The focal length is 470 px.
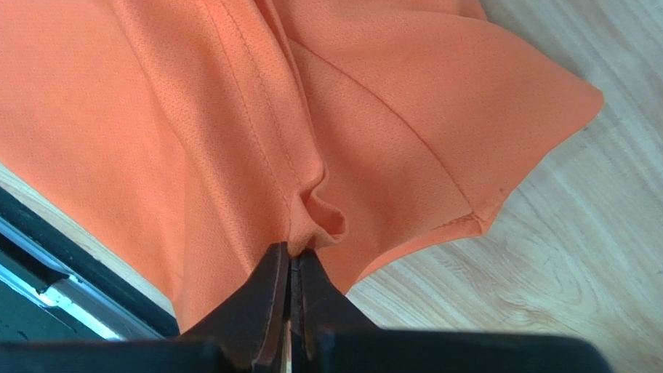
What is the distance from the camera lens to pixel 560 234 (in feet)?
0.772

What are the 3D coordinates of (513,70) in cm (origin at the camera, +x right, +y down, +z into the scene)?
(7.2, -4.6, 19.5)

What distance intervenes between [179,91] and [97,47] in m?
0.066

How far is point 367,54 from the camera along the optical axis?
0.195 meters

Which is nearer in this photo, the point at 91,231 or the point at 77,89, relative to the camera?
the point at 77,89

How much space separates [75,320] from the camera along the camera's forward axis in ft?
0.918

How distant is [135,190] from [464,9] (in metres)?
0.175

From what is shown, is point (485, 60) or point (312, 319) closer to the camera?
point (312, 319)

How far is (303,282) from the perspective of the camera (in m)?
0.107

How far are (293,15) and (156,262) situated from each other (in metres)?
0.152

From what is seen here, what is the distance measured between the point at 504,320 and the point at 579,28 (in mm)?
149

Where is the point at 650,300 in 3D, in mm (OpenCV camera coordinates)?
(160, 58, 249)

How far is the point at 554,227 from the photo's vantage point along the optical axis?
0.234 meters

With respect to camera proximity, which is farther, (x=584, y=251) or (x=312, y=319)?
(x=584, y=251)

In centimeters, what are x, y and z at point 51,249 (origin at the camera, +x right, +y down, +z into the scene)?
(-17.8, 4.0, 28.1)

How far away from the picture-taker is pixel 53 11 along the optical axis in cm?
20.0

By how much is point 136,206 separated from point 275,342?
0.619ft

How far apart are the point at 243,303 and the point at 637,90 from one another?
0.192 meters

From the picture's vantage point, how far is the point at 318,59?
19.4cm

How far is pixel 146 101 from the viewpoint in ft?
0.707

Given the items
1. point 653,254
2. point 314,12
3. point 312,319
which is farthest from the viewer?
point 653,254

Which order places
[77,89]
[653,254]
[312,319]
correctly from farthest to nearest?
[653,254] → [77,89] → [312,319]

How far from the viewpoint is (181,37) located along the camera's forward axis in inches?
6.92
